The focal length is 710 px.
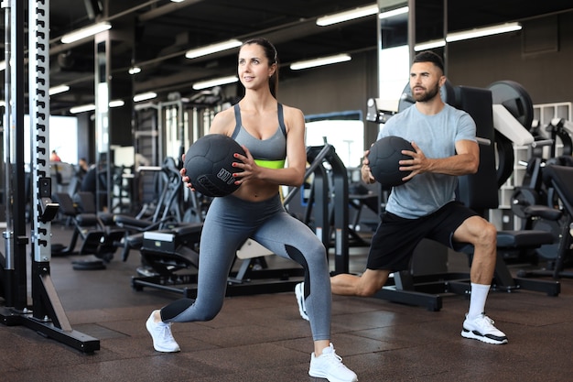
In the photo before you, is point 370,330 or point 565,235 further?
point 565,235

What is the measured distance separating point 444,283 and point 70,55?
41.2ft

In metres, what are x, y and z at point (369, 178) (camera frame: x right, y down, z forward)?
(0.40, -0.06, 3.47)

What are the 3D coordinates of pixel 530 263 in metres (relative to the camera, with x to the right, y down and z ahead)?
(2.37, 0.70, 6.90)

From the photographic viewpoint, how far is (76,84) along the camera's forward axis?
19375mm

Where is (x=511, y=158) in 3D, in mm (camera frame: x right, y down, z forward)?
(1549, -227, 4906)

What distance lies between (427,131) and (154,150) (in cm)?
1207

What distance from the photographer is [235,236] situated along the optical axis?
263cm

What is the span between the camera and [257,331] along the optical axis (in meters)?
3.59

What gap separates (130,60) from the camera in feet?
40.7

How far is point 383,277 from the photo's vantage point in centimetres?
350

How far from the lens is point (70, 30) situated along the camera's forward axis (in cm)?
1316

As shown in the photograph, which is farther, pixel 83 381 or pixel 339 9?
pixel 339 9

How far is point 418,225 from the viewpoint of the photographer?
11.3 ft

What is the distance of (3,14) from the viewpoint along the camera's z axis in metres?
3.80

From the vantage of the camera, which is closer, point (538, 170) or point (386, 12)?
point (386, 12)

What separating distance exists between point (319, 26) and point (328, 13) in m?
0.63

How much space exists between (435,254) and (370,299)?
0.94m

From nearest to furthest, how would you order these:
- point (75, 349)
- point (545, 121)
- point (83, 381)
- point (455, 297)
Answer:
point (83, 381), point (75, 349), point (455, 297), point (545, 121)

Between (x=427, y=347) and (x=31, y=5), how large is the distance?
2459 mm

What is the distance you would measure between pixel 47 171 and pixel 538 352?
2.40 meters

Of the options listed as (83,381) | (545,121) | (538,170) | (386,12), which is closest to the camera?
(83,381)

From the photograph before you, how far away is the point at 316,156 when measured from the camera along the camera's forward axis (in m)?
4.91
